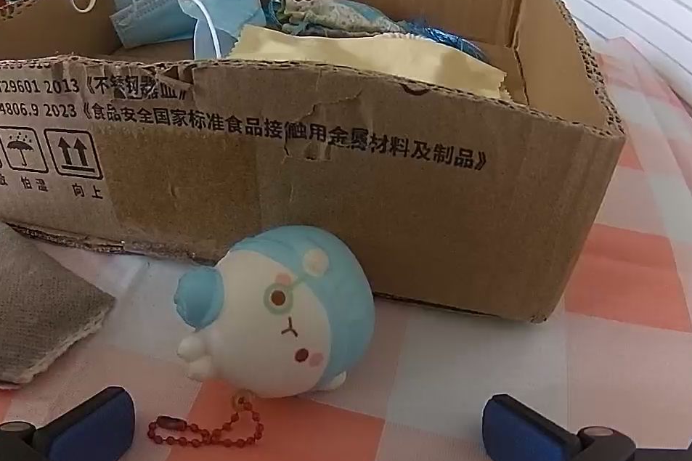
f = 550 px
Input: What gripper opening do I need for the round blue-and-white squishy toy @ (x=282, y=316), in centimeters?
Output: 4.9 cm
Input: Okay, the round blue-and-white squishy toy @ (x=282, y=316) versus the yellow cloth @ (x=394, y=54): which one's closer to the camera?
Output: The round blue-and-white squishy toy
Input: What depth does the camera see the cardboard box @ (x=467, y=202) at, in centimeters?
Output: 14.4 cm
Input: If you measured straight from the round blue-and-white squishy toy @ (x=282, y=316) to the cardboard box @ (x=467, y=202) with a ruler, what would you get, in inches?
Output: 2.3 in
